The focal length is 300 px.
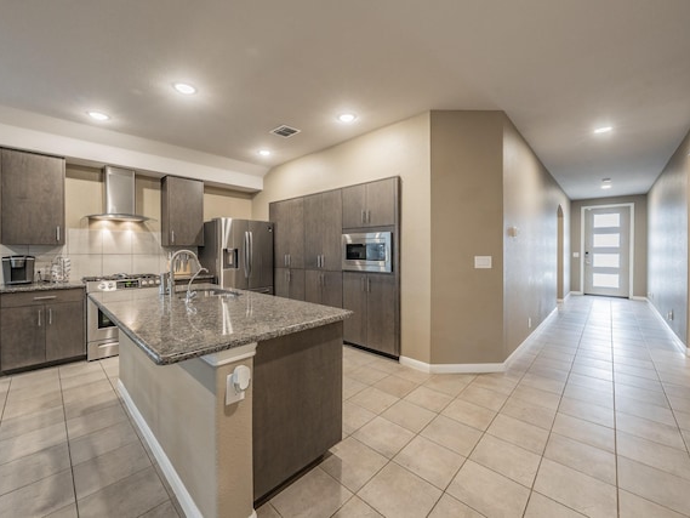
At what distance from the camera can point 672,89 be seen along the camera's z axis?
2789mm

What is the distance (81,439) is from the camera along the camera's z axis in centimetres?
210

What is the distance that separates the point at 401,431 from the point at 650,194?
8512 millimetres

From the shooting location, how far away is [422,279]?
3281mm

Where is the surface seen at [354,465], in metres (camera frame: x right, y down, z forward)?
(0.06, 1.27, 1.86)

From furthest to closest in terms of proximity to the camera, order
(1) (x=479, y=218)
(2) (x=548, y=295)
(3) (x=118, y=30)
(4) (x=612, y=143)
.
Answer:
(2) (x=548, y=295), (4) (x=612, y=143), (1) (x=479, y=218), (3) (x=118, y=30)

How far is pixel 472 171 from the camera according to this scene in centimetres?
320

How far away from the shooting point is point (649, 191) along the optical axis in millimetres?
7122

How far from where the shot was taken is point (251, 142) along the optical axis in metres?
4.10

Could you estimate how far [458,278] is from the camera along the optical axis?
3.23 metres

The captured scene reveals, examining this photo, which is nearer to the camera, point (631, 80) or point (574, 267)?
point (631, 80)

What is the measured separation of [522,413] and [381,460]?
132 centimetres

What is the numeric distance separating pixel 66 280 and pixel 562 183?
29.2 ft

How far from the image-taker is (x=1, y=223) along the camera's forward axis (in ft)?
10.4

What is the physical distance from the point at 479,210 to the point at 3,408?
186 inches

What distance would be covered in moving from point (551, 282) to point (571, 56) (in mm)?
4485

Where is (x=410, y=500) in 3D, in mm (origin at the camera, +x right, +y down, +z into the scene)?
(347, 1281, 1600)

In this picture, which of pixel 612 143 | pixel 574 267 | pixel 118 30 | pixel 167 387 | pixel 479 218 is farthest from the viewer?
pixel 574 267

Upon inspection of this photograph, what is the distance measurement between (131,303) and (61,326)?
229cm

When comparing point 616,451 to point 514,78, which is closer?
point 616,451

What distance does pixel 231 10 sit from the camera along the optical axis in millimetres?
1854

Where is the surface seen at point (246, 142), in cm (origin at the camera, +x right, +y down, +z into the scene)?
(-135, -160, 411)

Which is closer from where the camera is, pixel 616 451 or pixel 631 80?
pixel 616 451
